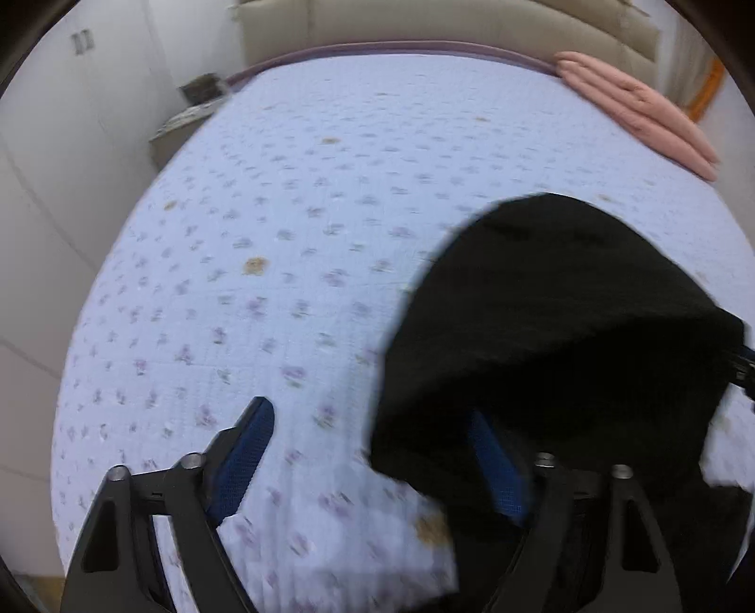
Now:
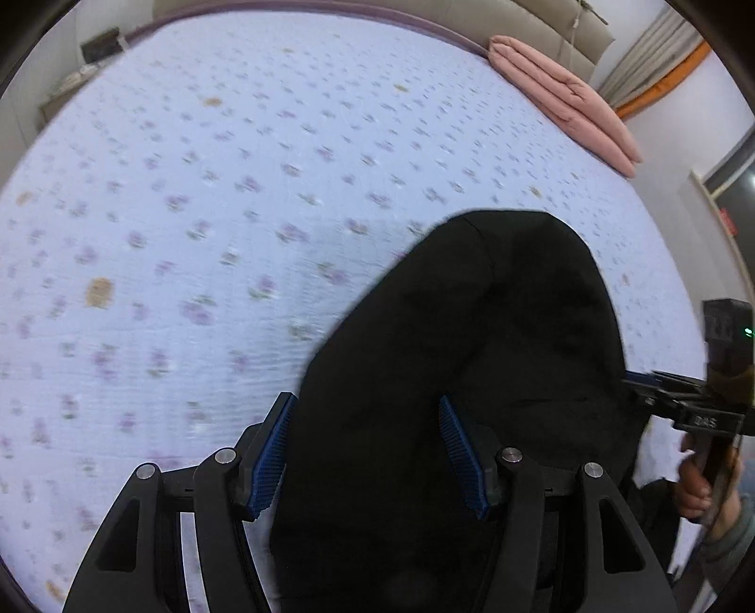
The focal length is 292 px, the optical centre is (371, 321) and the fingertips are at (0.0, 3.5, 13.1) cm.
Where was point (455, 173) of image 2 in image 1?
[530, 187]
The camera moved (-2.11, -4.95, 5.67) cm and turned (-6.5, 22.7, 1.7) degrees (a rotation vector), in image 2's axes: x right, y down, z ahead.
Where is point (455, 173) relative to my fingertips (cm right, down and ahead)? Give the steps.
Match in image 1: (530, 187)
Lens distortion: too large to triangulate
Estimated depth ≈ 25.6 cm
Right of the camera ≈ 8.4 cm
Down from the camera ≈ -14.8 cm
Offset = (right, down, depth) - fingertips = (8.4, -14.8, 25.6) - (0.0, 3.5, 13.1) = (8.4, -18.3, 12.5) cm
Between the fingers? no
